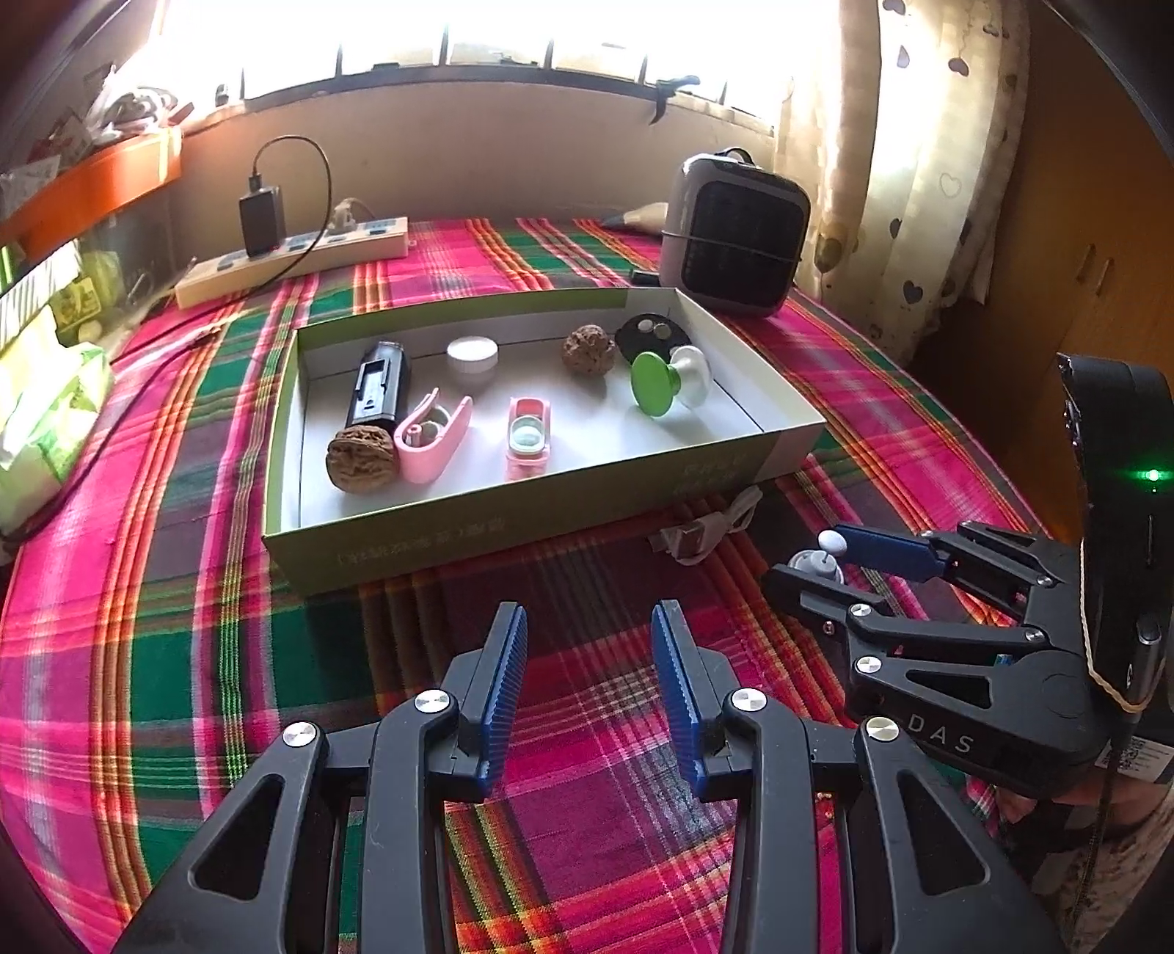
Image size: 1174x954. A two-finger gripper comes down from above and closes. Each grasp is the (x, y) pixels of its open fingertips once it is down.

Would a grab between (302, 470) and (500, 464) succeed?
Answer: No

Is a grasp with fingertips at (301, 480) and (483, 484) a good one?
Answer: No

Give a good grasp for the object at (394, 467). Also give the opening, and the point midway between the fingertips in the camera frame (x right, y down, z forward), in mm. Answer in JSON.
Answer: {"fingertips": [[333, 427], [495, 420]], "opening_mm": 79, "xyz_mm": [-81, -35, 196]}

